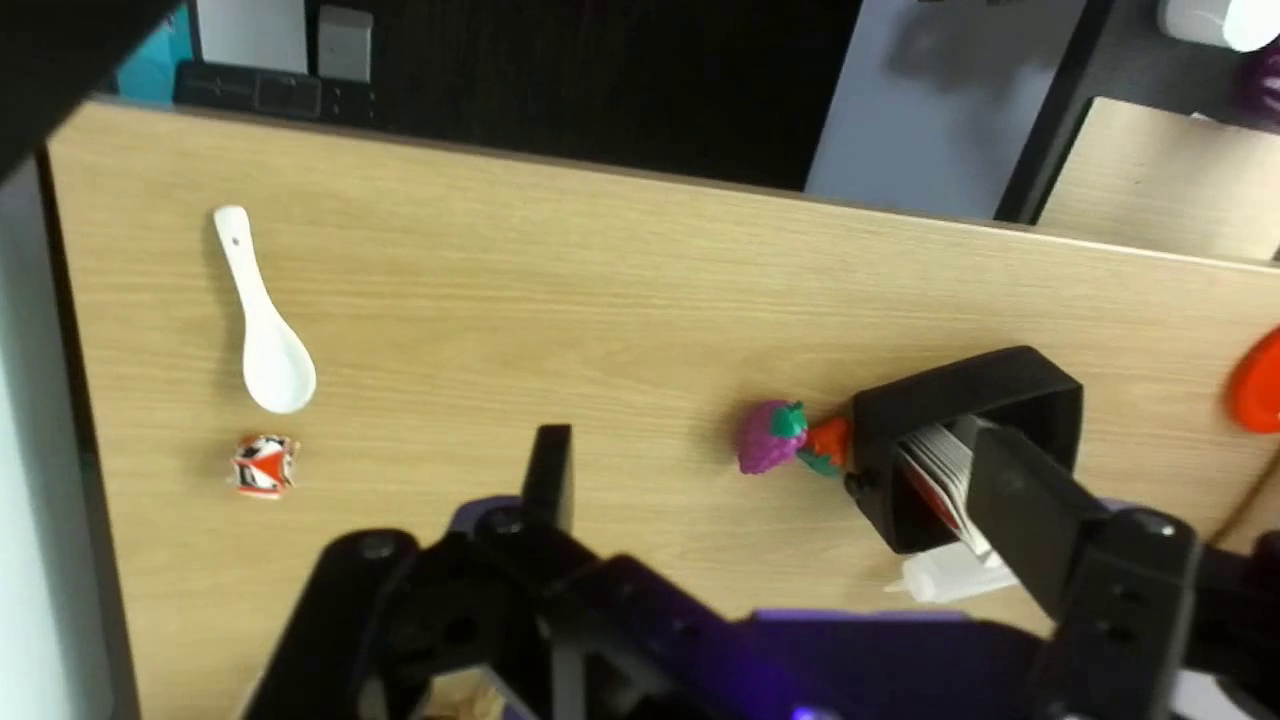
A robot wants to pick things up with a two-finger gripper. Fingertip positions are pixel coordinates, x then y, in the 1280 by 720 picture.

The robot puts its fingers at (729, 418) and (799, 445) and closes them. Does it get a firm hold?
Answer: Yes

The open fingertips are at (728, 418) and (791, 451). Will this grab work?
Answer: Yes

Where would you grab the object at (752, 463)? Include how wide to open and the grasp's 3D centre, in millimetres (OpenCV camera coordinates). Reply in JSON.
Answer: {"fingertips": [[737, 404], [809, 436]], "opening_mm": 78, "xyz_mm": [112, 47, 606]}

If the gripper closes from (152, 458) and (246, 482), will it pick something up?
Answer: No

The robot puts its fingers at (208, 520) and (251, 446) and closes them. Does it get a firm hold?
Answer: No

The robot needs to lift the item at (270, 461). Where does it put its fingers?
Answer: [[224, 442], [313, 466]]

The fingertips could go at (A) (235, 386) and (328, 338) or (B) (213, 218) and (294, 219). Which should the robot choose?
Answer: A

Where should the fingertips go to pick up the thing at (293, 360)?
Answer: [[231, 309], [304, 308]]

